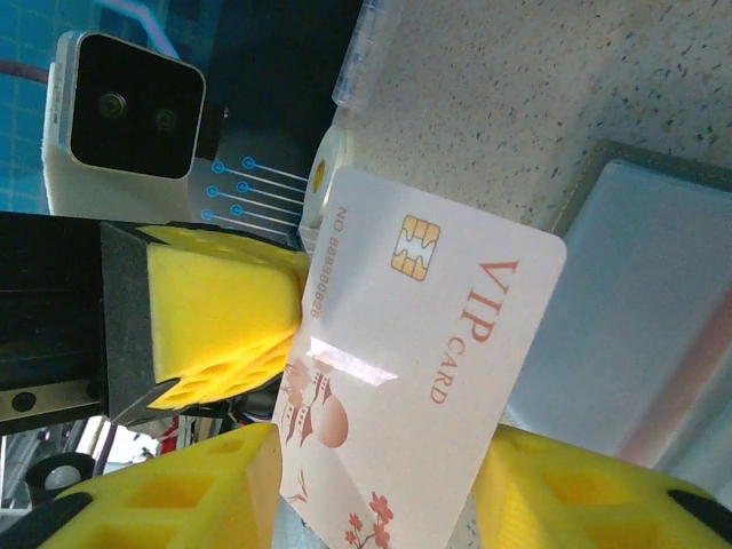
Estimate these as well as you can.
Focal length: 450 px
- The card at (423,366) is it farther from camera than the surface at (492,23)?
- No
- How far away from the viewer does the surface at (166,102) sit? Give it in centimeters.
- Roughly 16.0 cm
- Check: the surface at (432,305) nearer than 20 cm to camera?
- Yes
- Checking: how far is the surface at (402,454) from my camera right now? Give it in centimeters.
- Roughly 9.2 cm
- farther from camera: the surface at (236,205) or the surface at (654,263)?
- The surface at (236,205)
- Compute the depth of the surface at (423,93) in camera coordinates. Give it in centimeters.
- Roughly 33.2 cm
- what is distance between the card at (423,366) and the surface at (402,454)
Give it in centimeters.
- Roughly 2.0 cm
